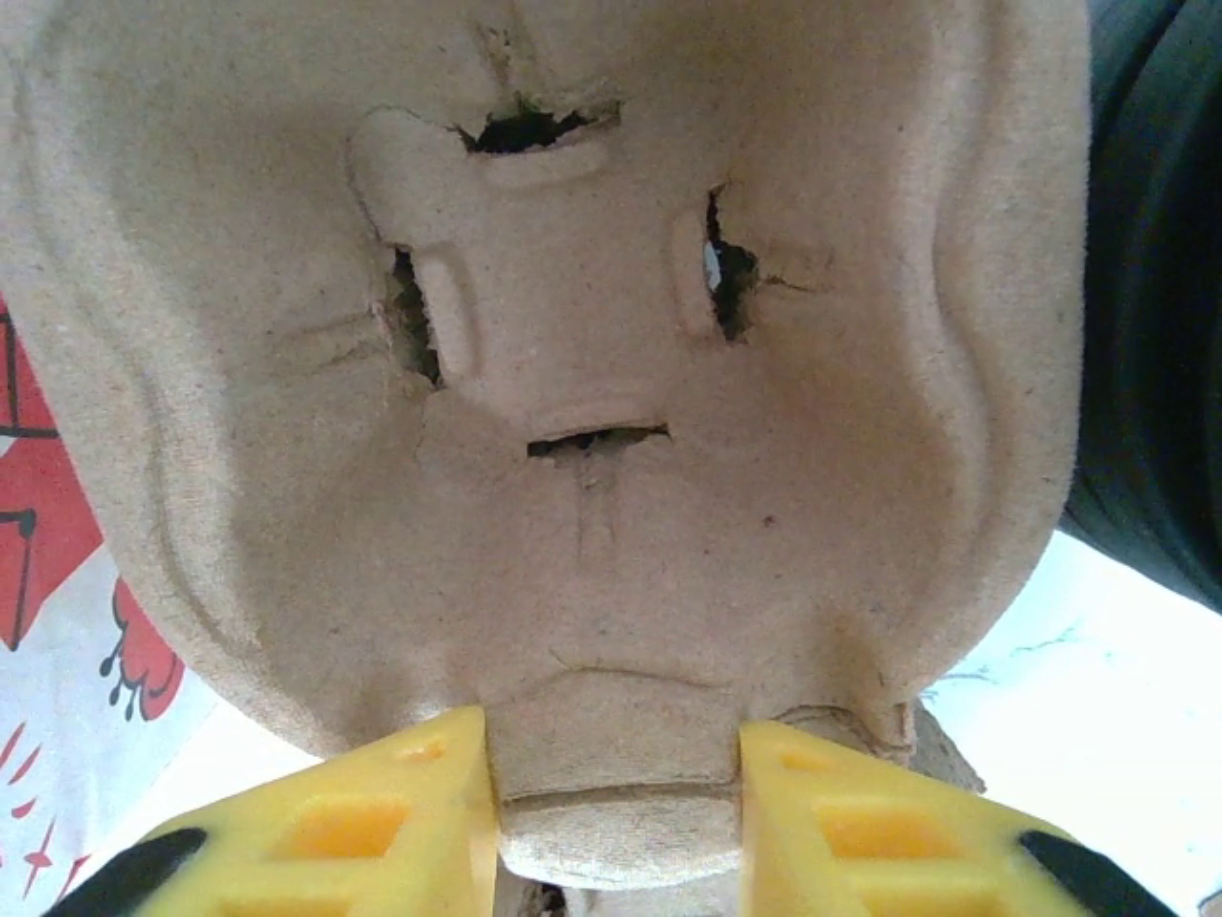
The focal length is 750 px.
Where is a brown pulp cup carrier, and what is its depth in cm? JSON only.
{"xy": [573, 383], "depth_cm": 11.1}
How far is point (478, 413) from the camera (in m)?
0.112
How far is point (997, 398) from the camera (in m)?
0.073
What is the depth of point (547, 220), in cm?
10.2
